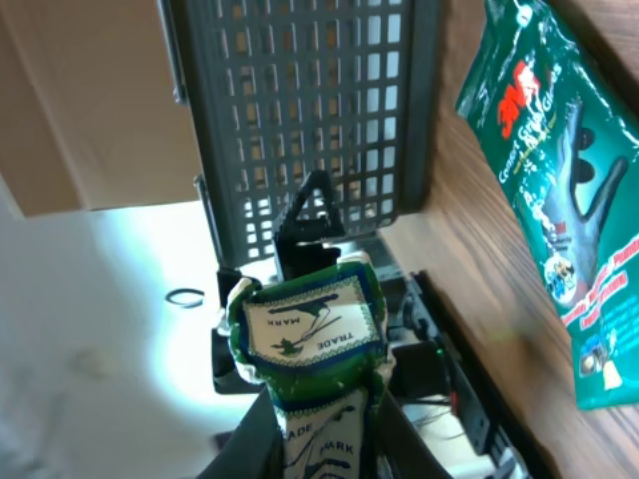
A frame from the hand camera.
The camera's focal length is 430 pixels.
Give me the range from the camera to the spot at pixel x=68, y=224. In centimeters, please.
~231.4 cm
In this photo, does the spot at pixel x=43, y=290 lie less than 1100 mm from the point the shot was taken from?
no
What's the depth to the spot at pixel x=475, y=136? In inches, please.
~15.2 in
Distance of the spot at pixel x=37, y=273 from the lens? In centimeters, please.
~242.6 cm
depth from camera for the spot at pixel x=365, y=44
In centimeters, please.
~44.8 cm
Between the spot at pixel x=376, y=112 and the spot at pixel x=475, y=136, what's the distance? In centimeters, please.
~13.9 cm
